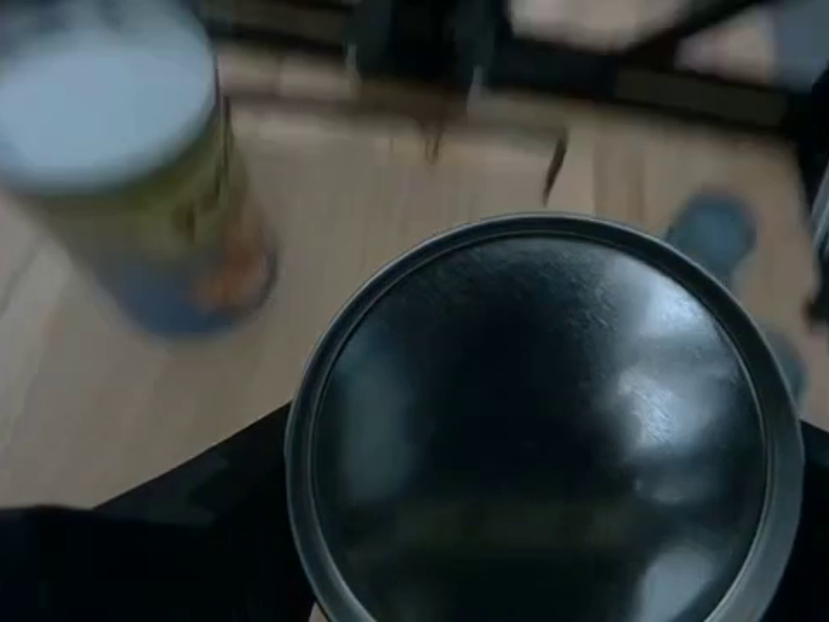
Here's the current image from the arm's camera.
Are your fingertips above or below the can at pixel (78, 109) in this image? Below.
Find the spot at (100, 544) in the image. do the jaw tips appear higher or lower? Higher.
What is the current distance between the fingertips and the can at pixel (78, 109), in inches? 6 in.
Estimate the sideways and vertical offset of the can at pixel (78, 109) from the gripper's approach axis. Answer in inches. Left 5 in; up 2 in.
